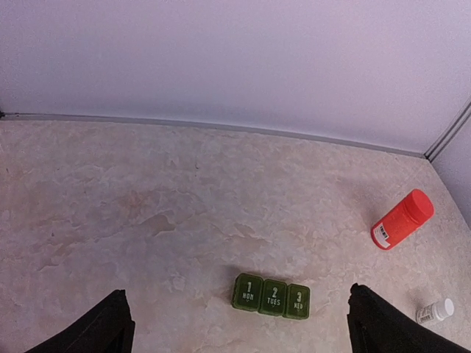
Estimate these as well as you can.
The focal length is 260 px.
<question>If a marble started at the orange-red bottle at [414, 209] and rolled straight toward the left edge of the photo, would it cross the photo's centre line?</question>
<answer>yes</answer>
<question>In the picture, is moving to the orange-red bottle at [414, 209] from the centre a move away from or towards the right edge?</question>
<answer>towards</answer>
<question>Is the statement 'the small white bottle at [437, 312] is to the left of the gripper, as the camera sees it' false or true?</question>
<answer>false</answer>
